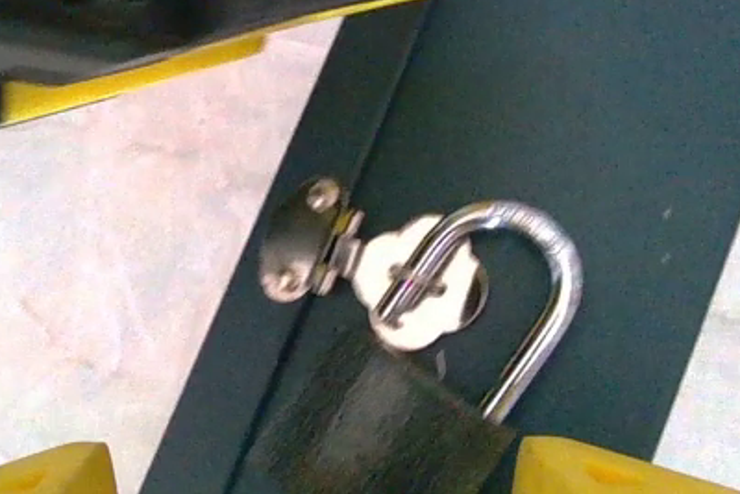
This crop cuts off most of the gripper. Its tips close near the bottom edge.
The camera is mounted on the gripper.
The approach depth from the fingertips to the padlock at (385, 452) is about 0.019 metres.
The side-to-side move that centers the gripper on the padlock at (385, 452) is 0.012 metres right.
